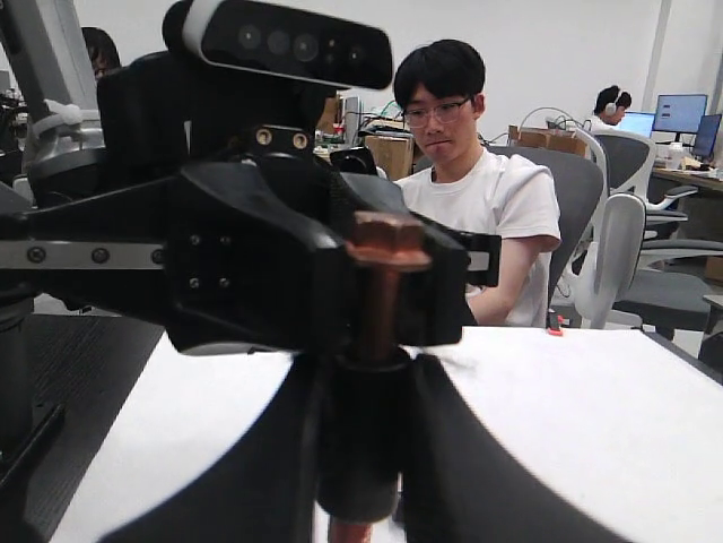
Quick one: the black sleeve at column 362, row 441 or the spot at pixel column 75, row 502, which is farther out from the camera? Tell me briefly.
The spot at pixel column 75, row 502, it's more distant.

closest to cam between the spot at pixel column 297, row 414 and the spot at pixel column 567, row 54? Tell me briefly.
The spot at pixel column 297, row 414 is nearer.

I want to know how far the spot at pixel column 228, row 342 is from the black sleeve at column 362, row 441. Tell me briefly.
approx 2.1 in

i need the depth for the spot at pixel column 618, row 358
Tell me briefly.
The depth is 25.2 in.

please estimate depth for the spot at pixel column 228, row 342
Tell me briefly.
Maybe 5.6 in.

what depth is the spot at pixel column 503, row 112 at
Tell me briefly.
Roughly 149.7 in.

